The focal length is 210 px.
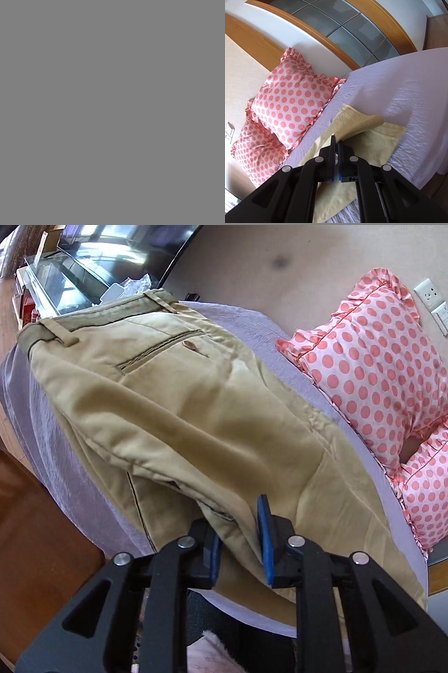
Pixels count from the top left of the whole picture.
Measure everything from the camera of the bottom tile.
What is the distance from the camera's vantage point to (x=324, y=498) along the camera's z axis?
0.185m

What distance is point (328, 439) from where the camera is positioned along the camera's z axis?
0.840 ft

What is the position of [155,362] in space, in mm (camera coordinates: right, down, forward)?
(-53, -65, 146)

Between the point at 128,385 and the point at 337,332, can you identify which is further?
the point at 337,332

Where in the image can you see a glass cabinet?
[71, 276]

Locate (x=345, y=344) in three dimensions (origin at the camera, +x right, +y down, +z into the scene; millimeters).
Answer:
(267, -238, 376)

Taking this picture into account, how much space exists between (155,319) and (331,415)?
35.8 centimetres

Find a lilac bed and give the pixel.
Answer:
(46, 445)

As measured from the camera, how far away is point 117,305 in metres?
0.161

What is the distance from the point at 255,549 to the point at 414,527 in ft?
2.424

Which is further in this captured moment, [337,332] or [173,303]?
[337,332]

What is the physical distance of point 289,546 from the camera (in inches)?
2.88

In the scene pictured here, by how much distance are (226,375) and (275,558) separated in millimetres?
159

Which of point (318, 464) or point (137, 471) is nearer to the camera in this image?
point (137, 471)

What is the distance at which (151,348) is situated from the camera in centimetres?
14.9

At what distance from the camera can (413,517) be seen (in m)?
0.435

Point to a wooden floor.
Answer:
(0, 345)

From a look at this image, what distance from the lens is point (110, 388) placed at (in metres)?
0.102

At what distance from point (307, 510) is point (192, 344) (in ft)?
0.614

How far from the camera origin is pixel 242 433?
16.3 centimetres
